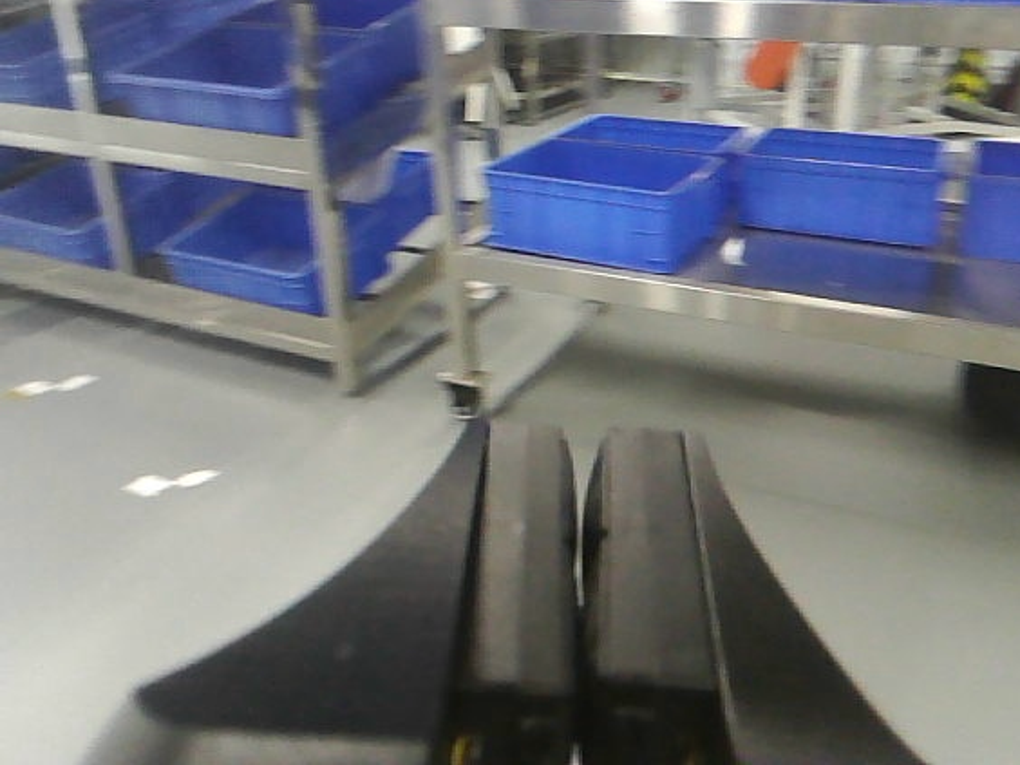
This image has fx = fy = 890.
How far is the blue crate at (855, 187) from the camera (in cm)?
168.9
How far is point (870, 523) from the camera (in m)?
1.601
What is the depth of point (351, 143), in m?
1.856
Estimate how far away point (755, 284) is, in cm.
161.8
